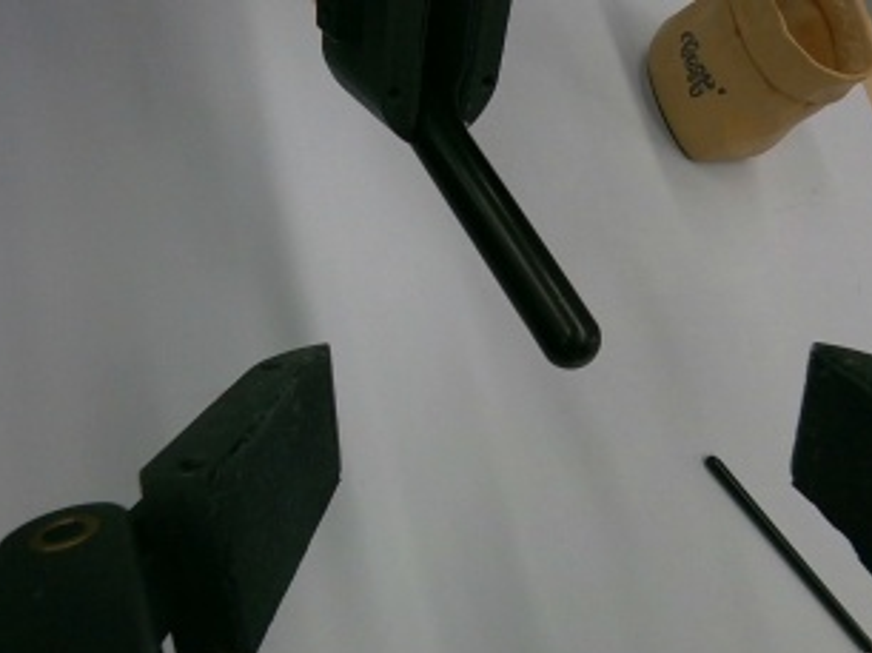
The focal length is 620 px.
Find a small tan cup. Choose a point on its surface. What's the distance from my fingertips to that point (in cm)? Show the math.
Where the fingertips would meet: at (560, 378), depth ~ 11.2 cm
Small tan cup: at (750, 78), depth ~ 27.6 cm
Forward = object depth - fingertip depth = 27.6 - 11.2 = 16.4 cm
Right of the fingertips ~ 9.8 cm
Down from the fingertips ~ -12.4 cm
Straight-line distance = sqrt(forward**2 + right**2 + down**2) = sqrt(16.4**2 + 9.8**2 + (-12.4)**2) = 22.8 cm
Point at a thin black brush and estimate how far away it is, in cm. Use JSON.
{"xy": [793, 563], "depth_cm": 27.2}
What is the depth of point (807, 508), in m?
0.288
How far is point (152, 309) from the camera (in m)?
0.192
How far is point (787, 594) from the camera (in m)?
0.268
